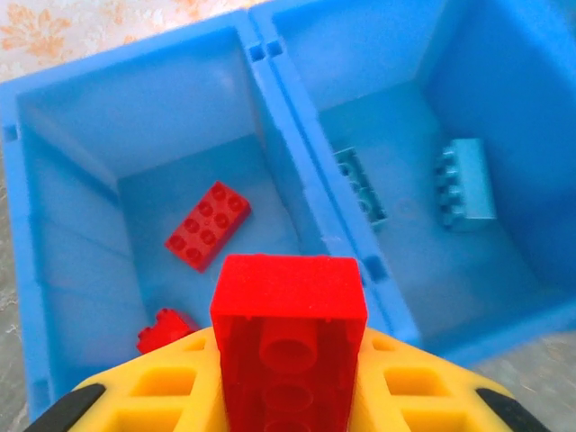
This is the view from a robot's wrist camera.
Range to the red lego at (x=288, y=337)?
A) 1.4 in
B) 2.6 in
B

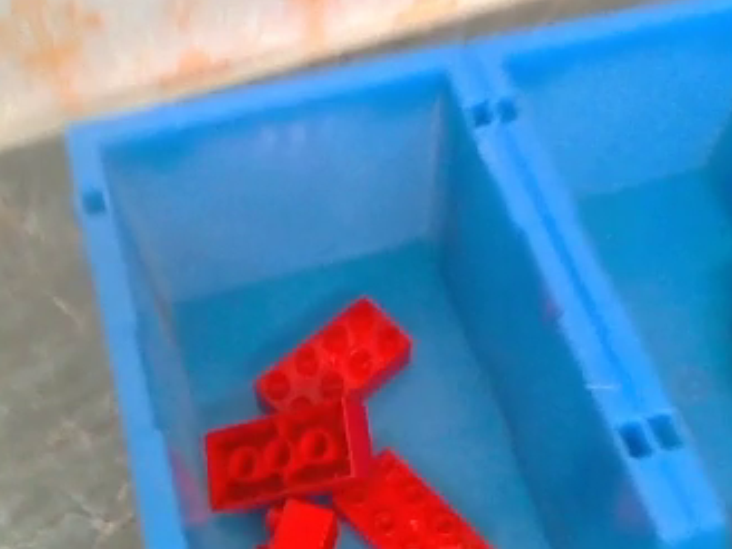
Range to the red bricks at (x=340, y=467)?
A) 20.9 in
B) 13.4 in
B

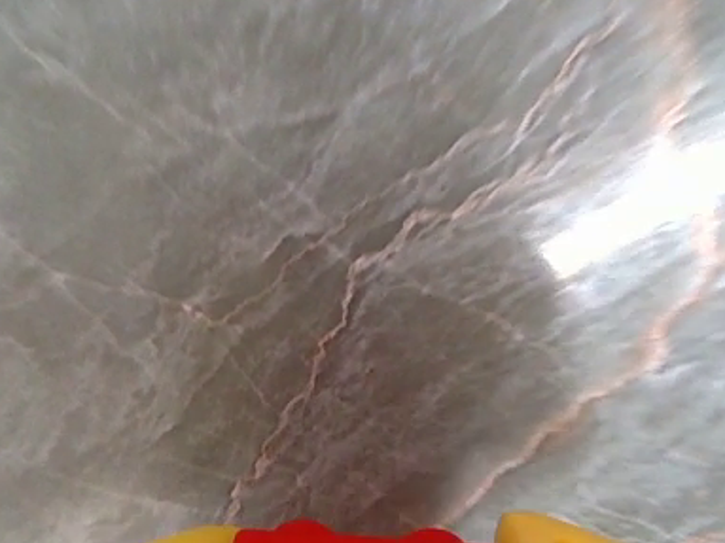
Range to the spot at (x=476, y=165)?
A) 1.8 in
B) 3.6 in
B

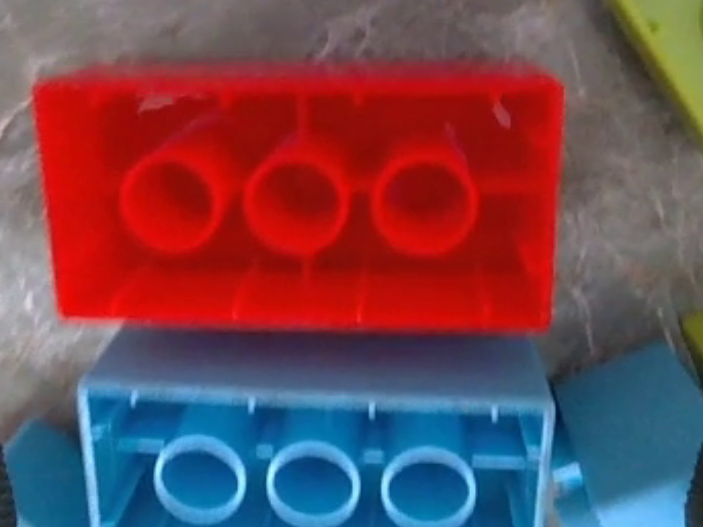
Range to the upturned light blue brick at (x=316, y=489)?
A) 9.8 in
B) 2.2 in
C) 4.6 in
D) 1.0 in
C

